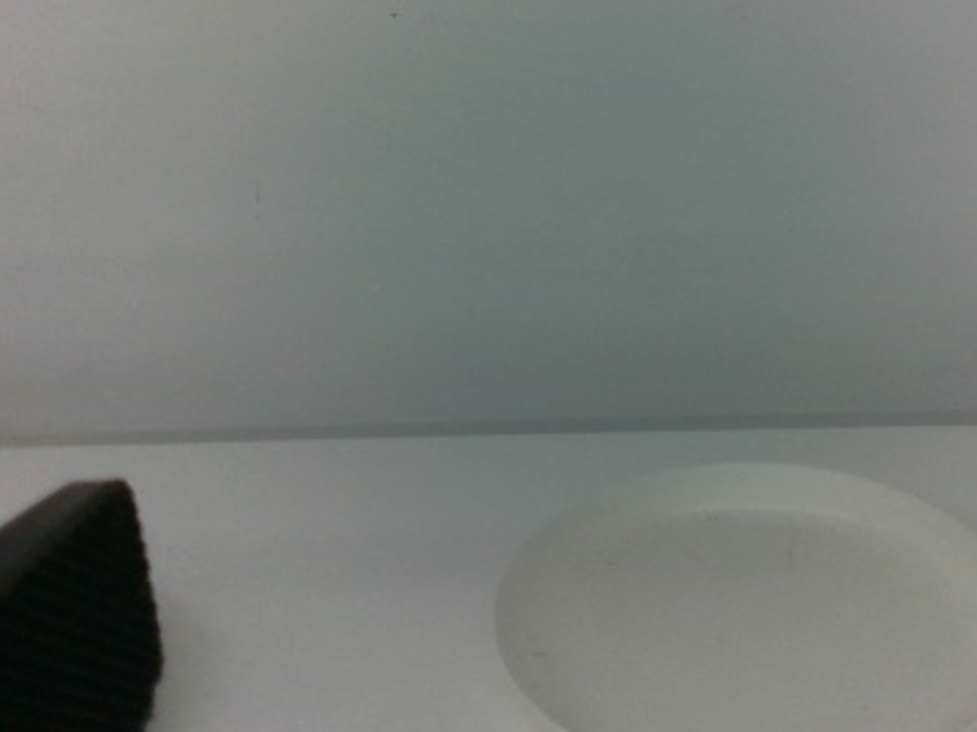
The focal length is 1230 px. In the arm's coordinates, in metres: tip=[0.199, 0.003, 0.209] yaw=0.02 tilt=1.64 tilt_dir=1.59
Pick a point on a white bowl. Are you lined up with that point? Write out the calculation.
White bowl: pixel (765, 604)
Where the gripper would land if lowered straight down: below the picture
Offset right in the picture: about 0.053 m
Offset up in the picture: about 0.319 m
Picture right, in the arm's axes = (cos(yaw), sin(yaw)) = (cos(0.02), sin(0.02)) = (1.000, 0.020)
Picture up, in the arm's axes = (-sin(yaw), cos(yaw)) = (-0.020, 1.000)
Move = offset right * picture right + offset up * picture up = 0.053 * (1.000, 0.020) + 0.319 * (-0.020, 1.000) = (0.047, 0.320) m
Target = tip + move = (0.199, 0.003) + (0.047, 0.320) = (0.246, 0.323) m
Length of the move = sqrt(0.047^2 + 0.320^2) = 0.323 m
Lined up (within 0.02 m)? 0.323 >= 0.02, so no
